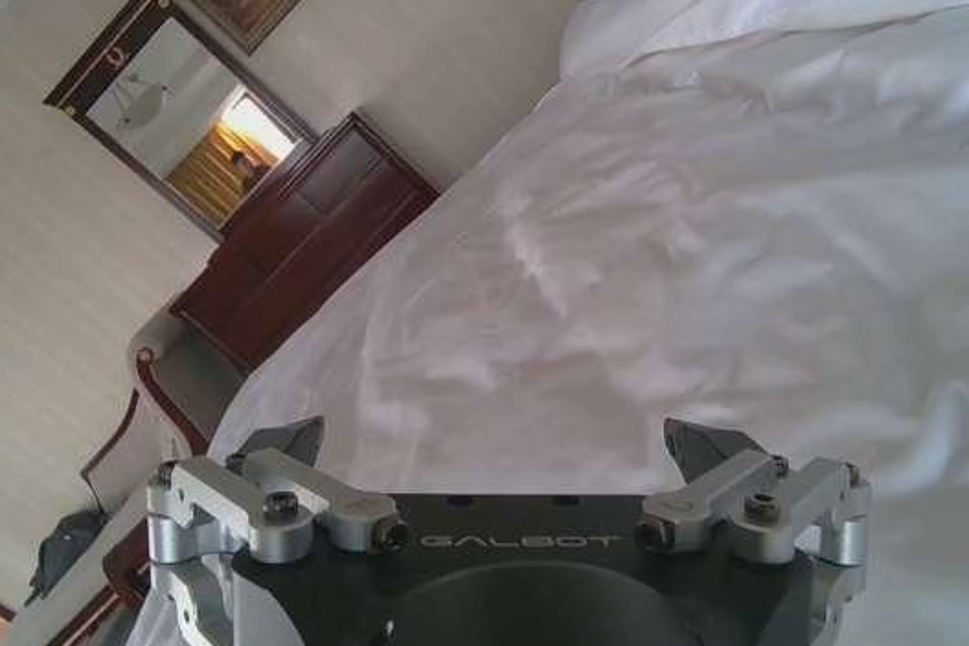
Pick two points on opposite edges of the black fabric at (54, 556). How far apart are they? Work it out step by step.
True size ≈ 46.1 cm
Endpoints: (30, 584), (94, 511)
Size in the image = √((94 - 30)² + (584 - 511)²) = 97 px
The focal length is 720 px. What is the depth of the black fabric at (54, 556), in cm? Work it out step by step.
Distance from the camera = focal length · true size / size in the image = 720 · 46.1 / 97 = 342.2 cm
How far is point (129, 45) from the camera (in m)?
3.170
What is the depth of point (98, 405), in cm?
361.4
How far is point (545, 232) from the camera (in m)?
0.771
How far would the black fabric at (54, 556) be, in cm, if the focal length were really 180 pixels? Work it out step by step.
Distance from the camera = focal length · true size / size in the image = 180 · 46.1 / 97 = 85.5 cm
